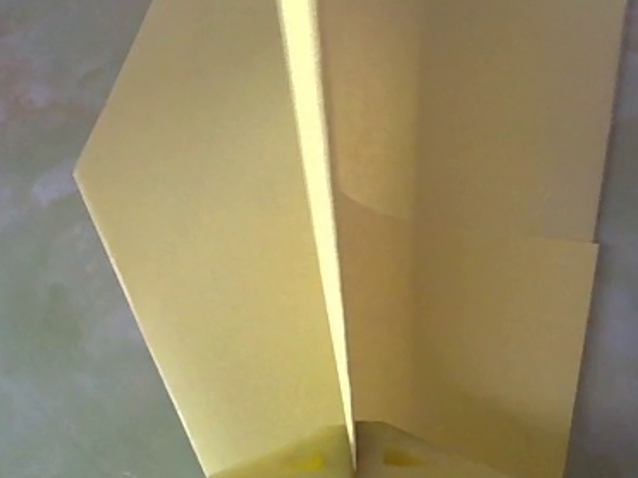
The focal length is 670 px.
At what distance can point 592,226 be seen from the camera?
104 mm

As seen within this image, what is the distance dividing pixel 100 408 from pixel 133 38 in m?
0.079

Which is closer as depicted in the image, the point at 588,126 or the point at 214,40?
the point at 588,126

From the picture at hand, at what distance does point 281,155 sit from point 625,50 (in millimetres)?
64

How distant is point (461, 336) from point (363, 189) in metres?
0.030

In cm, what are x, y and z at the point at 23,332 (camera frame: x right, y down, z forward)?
(-5.6, 1.8, 13.0)

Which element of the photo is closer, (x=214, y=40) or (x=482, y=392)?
(x=482, y=392)

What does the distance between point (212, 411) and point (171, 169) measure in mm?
47

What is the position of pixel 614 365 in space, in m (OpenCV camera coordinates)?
(0.043, 0.018, 0.097)

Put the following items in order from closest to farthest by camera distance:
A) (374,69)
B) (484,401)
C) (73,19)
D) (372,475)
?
(372,475)
(484,401)
(374,69)
(73,19)

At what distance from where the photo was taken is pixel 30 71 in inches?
6.01

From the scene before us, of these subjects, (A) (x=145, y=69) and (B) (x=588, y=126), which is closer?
(B) (x=588, y=126)

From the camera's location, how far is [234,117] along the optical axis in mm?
131

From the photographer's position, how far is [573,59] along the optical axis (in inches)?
4.48

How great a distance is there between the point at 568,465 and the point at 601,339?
0.061ft

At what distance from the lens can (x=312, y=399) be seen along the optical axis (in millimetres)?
109

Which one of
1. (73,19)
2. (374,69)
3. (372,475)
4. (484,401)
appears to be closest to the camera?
(372,475)

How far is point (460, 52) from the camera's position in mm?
120

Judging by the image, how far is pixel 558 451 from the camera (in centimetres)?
9.6

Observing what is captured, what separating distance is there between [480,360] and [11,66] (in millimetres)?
124

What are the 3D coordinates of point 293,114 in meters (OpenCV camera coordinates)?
(-0.005, -0.024, 0.128)

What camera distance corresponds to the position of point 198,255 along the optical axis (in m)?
0.123

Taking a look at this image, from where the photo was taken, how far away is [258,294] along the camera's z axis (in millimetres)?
118
